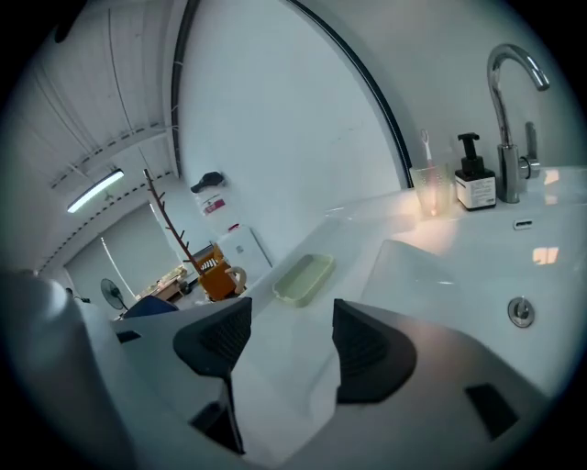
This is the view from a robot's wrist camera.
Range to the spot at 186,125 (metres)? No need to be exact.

1.18

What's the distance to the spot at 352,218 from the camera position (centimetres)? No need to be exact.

42

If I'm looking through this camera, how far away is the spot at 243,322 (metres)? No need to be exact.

0.08

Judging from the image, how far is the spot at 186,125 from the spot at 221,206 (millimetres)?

1334

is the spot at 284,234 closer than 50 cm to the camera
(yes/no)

no

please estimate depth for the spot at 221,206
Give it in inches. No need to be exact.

42

